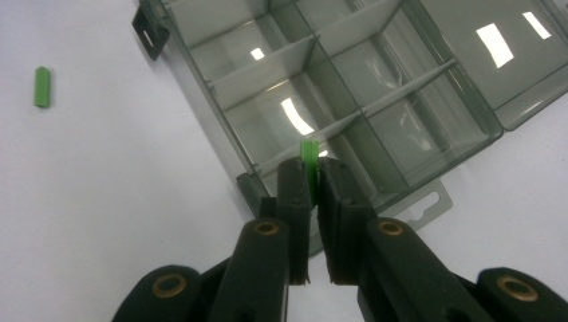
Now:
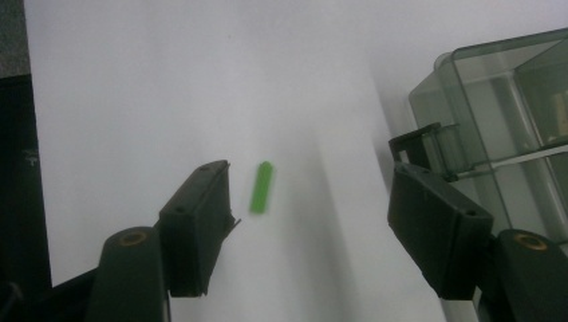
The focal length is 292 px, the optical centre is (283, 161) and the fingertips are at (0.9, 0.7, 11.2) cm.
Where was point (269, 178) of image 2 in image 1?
[49, 80]
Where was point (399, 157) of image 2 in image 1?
[146, 38]
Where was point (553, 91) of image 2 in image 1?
out of view
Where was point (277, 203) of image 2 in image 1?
[62, 96]
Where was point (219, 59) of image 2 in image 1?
out of view
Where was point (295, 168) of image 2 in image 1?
[70, 67]
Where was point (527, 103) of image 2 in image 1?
out of view
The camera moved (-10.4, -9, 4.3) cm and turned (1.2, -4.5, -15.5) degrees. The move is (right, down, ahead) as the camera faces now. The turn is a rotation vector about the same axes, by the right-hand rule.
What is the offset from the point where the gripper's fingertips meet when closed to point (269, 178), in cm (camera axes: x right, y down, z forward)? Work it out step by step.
Same point in image 1: (49, 80)
Lens distortion: small
Corrected for the turn = (49, 80) rotated by (-1.2, 4.5, 15.5) degrees = (113, 38)
Parallax in x = 113 - 269 = -156 px
Pixels from centre = 113 - 283 = -170 px
Depth = (focal length × move right - pixels from centre × move ahead) / parallax = (292 × (-10.4) - (-170) × 4.3) / (-156) = (-3036.8 - (-731)) / (-156) = -2305.8 / (-156) = 14.8 cm
Right of the camera = (x - centre x) × depth / focal length = (269 - 283) × 14.8 / 292 = -0.7 cm
Down from the camera = (y - centre y) × depth / focal length = (178 - 161) × 14.8 / 292 = 0.9 cm
From the fingertips = (right, down, depth) - fingertips = (-0.7, 0.9, 14.8) - (0.9, 0.7, 11.2) = (-1.6, 0.2, 3.6) cm
Between the fingers? no
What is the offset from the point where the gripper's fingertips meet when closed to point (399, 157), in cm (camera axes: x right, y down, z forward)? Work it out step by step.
Same point in image 1: (146, 38)
Lens distortion: small
Corrected for the turn = (146, 38) rotated by (-1.2, 4.5, 15.5) degrees = (209, 21)
Parallax in x = 209 - 399 = -190 px
Pixels from centre = 209 - 283 = -74 px
Depth = (focal length × move right - pixels from centre × move ahead) / parallax = (292 × (-10.4) - (-74) × 4.3) / (-190) = (-3036.8 - (-318.2)) / (-190) = -2718.6 / (-190) = 14.3 cm
Right of the camera = (x - centre x) × depth / focal length = (399 - 283) × 14.3 / 292 = 5.7 cm
Down from the camera = (y - centre y) × depth / focal length = (157 - 161) × 14.3 / 292 = -0.2 cm
From the fingertips = (right, down, depth) - fingertips = (5.7, -0.2, 14.3) - (0.9, 0.7, 11.2) = (4.8, -0.9, 3.1) cm
Between the fingers? no
